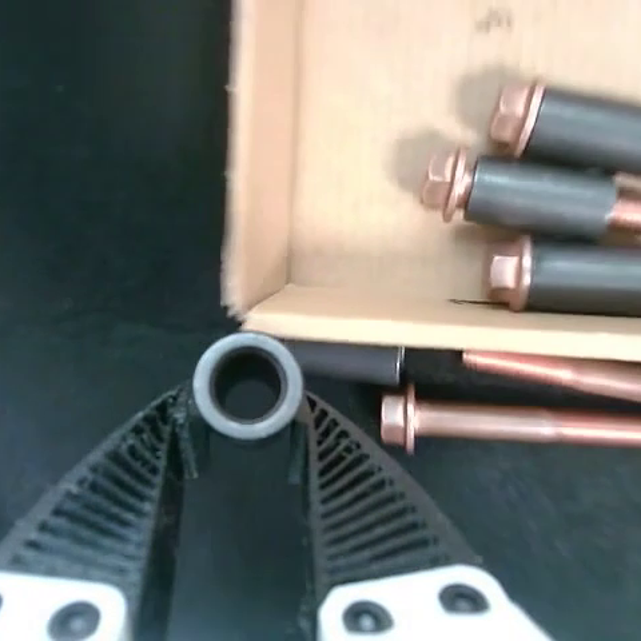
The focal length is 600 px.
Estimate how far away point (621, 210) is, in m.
0.159
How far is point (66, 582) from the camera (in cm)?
7.8
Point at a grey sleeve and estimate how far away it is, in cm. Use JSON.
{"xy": [250, 383], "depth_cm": 12.5}
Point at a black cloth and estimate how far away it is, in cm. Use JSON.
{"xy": [8, 200], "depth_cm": 22.8}
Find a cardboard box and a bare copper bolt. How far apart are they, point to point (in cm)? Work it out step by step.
Cardboard box: pixel (261, 162), depth ≈ 16.8 cm
Bare copper bolt: pixel (532, 429), depth ≈ 18.0 cm
Gap across the image ≈ 11.1 cm
Depth gap = 18.0 − 16.8 = 1.2 cm
Total distance = √(gap across the image² + depth gap²) = √(11.1² + 1.2²) = 11.2 cm
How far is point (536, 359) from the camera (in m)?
0.175
